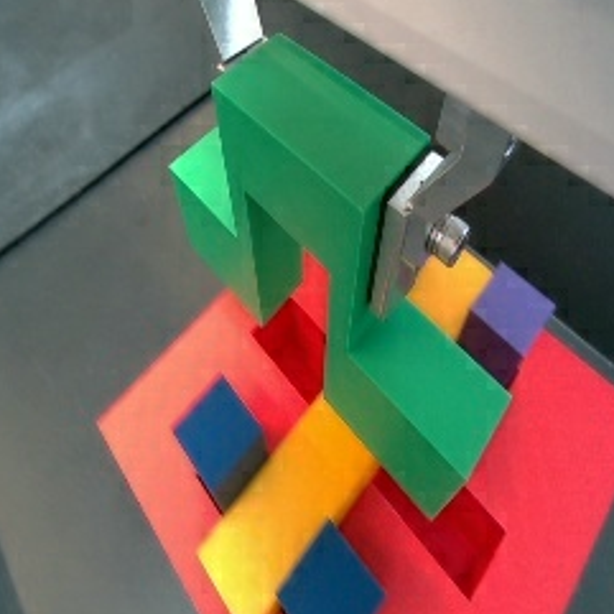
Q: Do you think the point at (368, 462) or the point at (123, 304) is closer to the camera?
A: Looking at the point at (368, 462) and the point at (123, 304), the camera sits closer to the point at (368, 462).
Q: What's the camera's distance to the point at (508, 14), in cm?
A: The point at (508, 14) sits 6.2cm from the camera.
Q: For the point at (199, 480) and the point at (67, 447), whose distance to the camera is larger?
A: Between the point at (199, 480) and the point at (67, 447), the greater distance from the camera belongs to the point at (67, 447).
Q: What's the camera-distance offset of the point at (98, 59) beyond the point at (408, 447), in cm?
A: Subtracting the depth of the point at (408, 447) from that of the point at (98, 59) gives 24.9cm.
